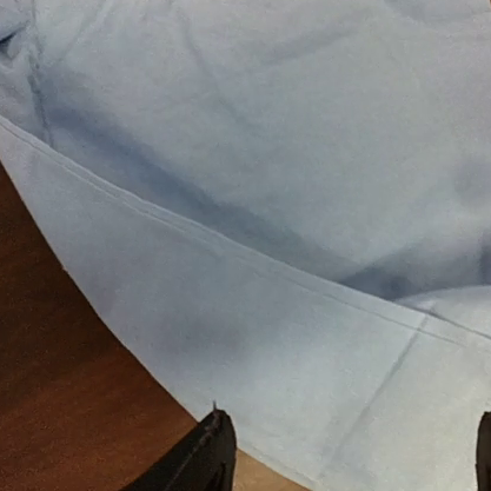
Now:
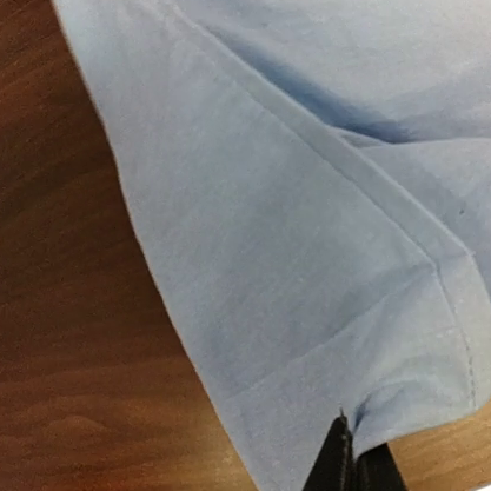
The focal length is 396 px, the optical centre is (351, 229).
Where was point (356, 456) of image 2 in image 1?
on the gripper
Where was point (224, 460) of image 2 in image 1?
out of view
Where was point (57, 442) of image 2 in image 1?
out of view
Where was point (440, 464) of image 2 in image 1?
out of view
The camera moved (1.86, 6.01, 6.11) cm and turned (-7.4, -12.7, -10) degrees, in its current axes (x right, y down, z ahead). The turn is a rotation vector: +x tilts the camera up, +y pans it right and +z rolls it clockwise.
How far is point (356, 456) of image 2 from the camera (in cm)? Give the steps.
Same point in image 1: it moves with the camera, so can't triangulate
Depth by eye ~ 7.5 cm
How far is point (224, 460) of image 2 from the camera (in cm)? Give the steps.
Same point in image 1: out of view, so can't triangulate
Depth by eye ~ 18.1 cm
